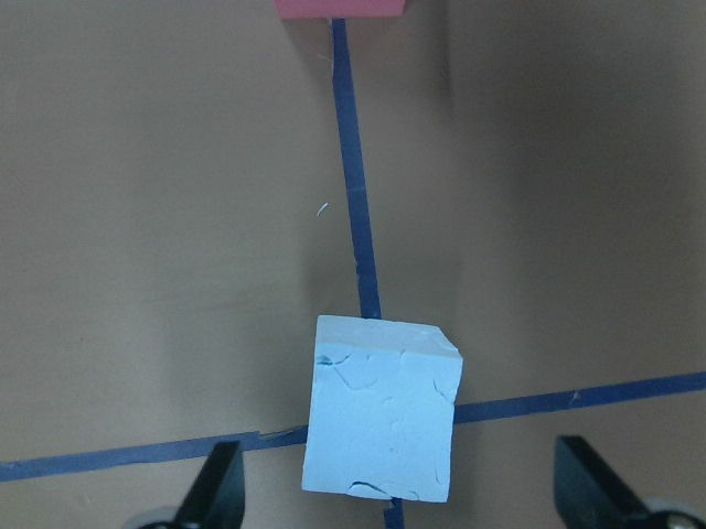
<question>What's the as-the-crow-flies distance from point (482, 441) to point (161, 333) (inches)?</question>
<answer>about 7.0 inches</answer>
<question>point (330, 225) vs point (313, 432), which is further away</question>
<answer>point (330, 225)</answer>
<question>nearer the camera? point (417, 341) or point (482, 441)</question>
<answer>point (417, 341)</answer>
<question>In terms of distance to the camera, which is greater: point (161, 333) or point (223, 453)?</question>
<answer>point (161, 333)</answer>
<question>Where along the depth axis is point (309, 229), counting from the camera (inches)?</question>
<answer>about 10.1 inches</answer>
